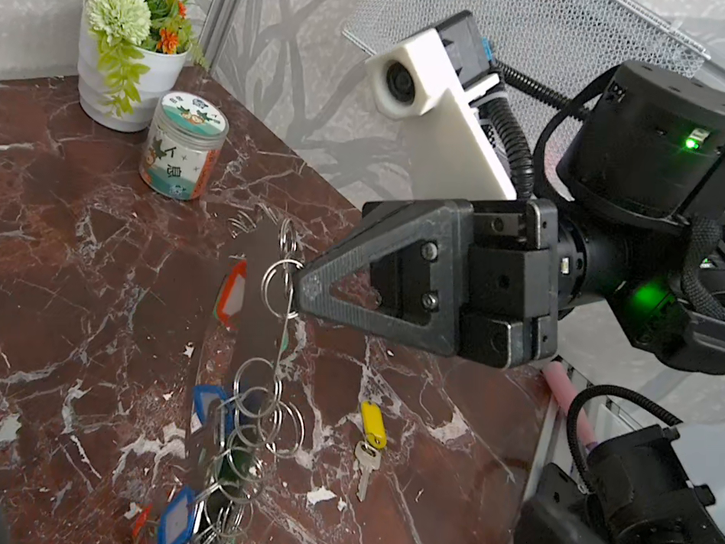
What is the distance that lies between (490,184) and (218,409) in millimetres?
157

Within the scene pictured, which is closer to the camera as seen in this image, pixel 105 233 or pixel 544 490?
pixel 105 233

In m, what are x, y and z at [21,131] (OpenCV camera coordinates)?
(-0.375, -0.144, 0.499)

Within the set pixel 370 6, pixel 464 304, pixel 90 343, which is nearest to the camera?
pixel 464 304

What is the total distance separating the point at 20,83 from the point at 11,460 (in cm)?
44.7

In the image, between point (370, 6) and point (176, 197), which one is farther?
point (370, 6)

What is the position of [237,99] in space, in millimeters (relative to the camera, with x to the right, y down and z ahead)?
(-230, -295, 898)

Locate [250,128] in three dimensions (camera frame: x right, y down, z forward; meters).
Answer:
(-0.178, -0.210, 0.779)

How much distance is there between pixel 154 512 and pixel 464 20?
0.34 metres

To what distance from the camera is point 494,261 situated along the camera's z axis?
0.24 m

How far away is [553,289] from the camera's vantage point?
0.799ft

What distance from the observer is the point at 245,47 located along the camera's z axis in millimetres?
859

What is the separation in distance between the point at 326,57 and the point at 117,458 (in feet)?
2.13

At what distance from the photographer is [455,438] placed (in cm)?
57.8

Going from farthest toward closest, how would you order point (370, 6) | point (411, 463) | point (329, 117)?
point (329, 117)
point (370, 6)
point (411, 463)

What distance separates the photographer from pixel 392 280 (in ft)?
0.85

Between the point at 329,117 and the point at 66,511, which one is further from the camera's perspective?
the point at 329,117

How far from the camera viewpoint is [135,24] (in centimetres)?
48.1

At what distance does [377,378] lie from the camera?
1.864 feet

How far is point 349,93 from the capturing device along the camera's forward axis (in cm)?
81.3

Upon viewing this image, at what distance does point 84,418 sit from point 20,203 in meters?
0.22

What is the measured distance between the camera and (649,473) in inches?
18.10

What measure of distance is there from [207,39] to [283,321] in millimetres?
793
